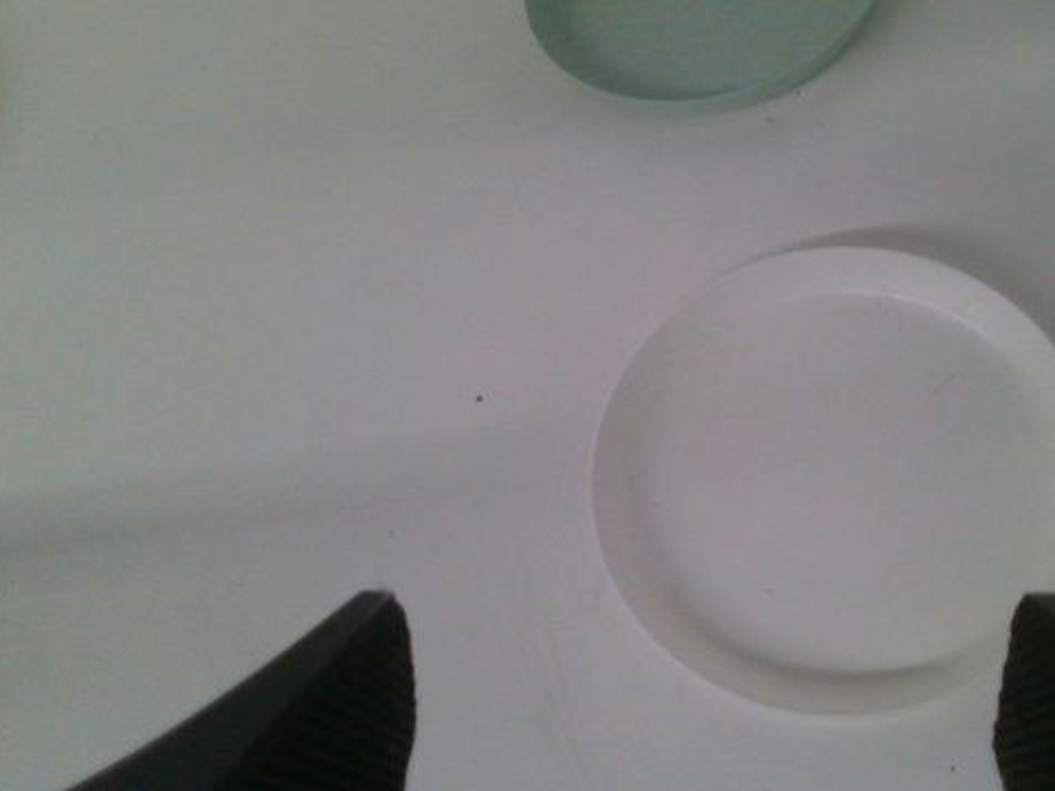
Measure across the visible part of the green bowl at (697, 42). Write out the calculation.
True size ≈ 14.5 cm
Edges: (546, 54), (840, 54)
Size in pixels = 840 - 546 = 294 px
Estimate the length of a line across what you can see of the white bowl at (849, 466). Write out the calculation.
True size ≈ 19.1 cm
Edges: (677, 660), (1008, 301)
Size in pixels = √((1008 - 677)² + (660 - 301)²) = 488 px
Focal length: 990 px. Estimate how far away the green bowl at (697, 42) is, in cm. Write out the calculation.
Depth = focal length · true size / size in pixels = 990 · 14.5 / 294 = 48.8 cm
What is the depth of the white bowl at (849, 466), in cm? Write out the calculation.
Depth = focal length · true size / size in pixels = 990 · 19.1 / 488 = 38.7 cm
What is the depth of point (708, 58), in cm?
49.2
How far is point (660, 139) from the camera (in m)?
0.48
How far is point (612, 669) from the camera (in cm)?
38.3
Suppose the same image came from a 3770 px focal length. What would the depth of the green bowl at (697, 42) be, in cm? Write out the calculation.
Depth = focal length · true size / size in pixels = 3770 · 14.5 / 294 = 185.9 cm
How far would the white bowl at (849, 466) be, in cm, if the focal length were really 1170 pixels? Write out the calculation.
Depth = focal length · true size / size in pixels = 1170 · 19.1 / 488 = 45.8 cm
